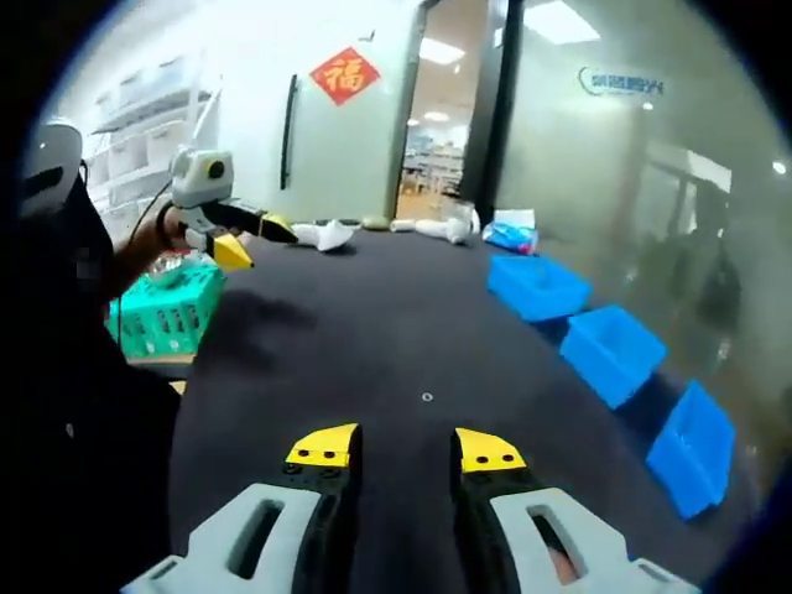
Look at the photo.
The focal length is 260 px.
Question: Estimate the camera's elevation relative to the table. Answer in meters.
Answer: Around 0.177 m

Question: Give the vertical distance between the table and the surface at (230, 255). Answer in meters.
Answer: Around 0.087 m

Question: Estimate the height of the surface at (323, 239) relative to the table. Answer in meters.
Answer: Around 0.021 m

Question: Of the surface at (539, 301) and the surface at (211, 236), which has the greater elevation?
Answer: The surface at (211, 236)

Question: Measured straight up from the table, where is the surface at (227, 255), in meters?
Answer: Around 0.087 m

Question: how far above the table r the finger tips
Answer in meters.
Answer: Around 0.065 m

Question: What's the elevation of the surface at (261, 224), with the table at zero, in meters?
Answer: Around 0.094 m

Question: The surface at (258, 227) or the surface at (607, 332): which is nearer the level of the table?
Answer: The surface at (607, 332)

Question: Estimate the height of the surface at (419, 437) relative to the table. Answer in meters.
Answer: Around 0.000 m

